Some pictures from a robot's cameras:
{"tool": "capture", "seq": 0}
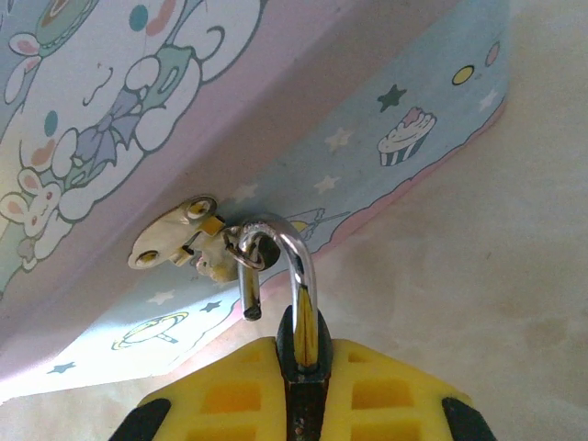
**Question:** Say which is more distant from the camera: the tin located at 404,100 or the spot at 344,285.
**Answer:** spot at 344,285

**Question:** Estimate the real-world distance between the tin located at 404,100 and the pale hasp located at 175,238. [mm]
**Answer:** 55

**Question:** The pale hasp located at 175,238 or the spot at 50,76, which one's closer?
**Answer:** pale hasp located at 175,238

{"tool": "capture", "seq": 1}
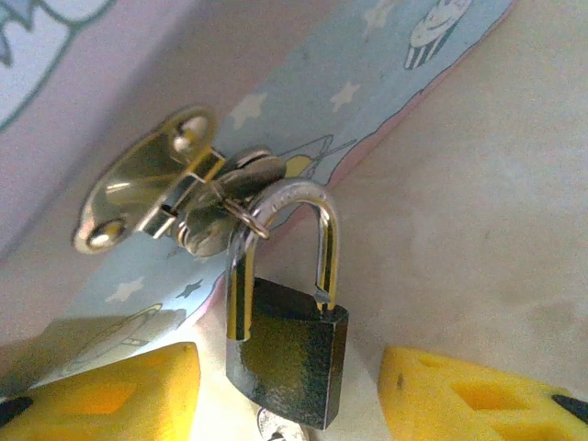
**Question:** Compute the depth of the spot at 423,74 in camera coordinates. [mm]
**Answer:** 83

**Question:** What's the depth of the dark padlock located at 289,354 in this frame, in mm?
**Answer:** 85

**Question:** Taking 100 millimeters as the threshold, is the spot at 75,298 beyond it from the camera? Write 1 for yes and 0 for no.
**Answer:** 0

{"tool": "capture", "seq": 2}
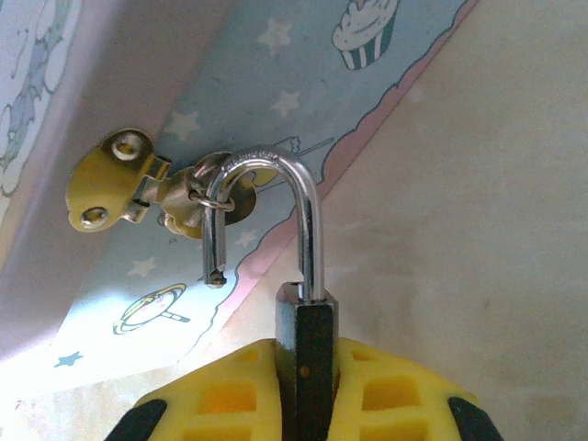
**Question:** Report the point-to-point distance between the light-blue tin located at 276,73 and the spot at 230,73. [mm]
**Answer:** 10

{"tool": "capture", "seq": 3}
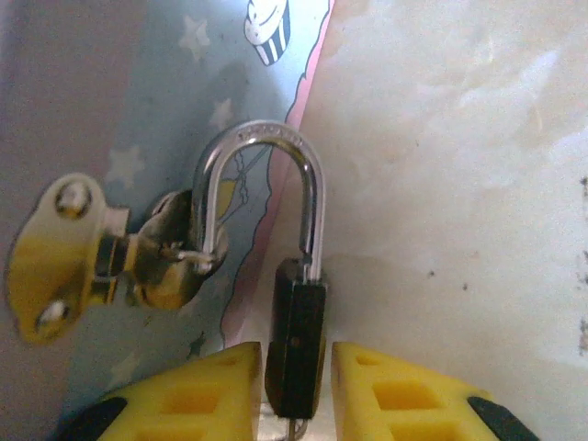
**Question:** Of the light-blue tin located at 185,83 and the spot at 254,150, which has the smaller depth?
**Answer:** light-blue tin located at 185,83

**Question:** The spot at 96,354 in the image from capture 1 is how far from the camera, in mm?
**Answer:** 84

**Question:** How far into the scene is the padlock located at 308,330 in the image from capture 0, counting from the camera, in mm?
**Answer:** 75

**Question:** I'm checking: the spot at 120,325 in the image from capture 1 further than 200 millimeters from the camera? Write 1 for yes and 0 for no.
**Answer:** 0

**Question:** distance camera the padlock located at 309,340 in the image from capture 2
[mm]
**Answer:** 72

